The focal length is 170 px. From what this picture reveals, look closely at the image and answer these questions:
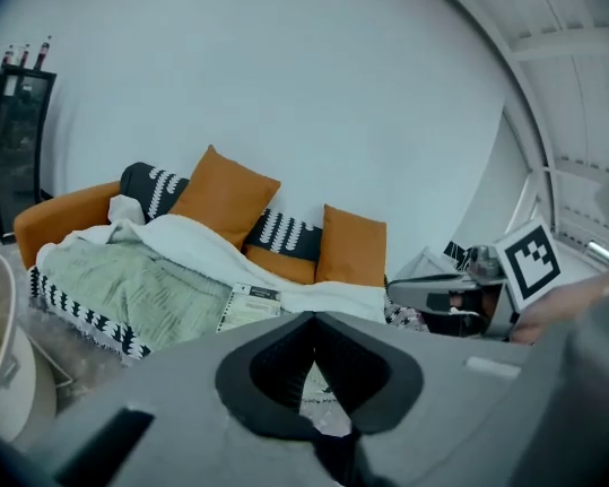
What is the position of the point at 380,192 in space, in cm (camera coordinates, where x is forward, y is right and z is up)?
(89.3, 43.3, 28.9)

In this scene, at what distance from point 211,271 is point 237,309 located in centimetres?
18.2

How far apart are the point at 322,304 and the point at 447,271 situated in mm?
912

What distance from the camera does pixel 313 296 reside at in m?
0.708

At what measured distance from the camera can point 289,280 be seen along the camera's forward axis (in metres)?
0.735

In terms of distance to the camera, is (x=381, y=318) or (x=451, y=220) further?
(x=451, y=220)

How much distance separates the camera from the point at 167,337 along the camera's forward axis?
1.175ft

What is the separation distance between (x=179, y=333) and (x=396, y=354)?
549mm

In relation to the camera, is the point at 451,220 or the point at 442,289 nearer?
the point at 442,289

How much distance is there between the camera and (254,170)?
76.9cm

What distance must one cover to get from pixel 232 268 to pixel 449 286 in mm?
640

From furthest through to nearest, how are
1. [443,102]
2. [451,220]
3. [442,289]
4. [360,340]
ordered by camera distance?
[451,220] > [443,102] > [442,289] > [360,340]

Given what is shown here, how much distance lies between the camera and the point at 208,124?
0.647 m

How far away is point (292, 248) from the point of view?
34.45 inches

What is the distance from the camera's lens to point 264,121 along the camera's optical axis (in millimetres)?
676

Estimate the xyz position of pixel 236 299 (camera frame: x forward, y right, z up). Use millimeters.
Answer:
(527, -219, -185)

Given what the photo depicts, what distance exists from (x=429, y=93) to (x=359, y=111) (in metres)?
0.525

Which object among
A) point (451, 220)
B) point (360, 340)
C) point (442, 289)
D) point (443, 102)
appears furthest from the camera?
point (451, 220)

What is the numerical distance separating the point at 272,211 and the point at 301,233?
0.598 feet

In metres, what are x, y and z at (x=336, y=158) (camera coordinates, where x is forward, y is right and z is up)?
(0.788, 0.158, 0.428)

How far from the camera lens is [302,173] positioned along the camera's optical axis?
2.637 feet

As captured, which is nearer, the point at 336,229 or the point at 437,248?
the point at 336,229

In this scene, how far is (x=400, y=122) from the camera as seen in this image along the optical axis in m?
0.723
